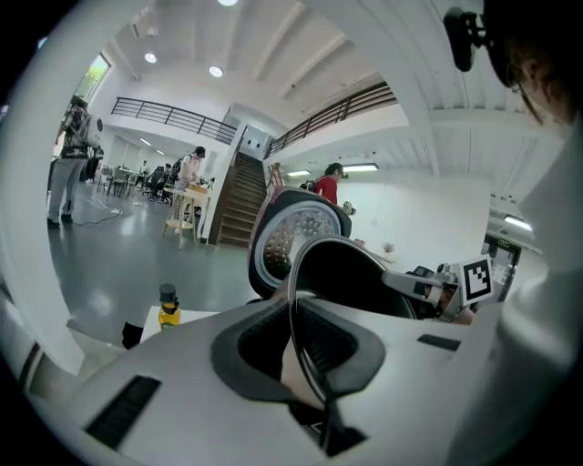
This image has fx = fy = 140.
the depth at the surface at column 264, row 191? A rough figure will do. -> 3.9 m
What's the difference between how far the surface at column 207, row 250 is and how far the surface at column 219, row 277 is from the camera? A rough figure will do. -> 0.4 m
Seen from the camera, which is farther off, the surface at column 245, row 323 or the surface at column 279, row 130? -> the surface at column 279, row 130
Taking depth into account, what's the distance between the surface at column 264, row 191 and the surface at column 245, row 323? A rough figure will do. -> 4.1 m
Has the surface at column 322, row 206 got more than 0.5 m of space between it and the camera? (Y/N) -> N
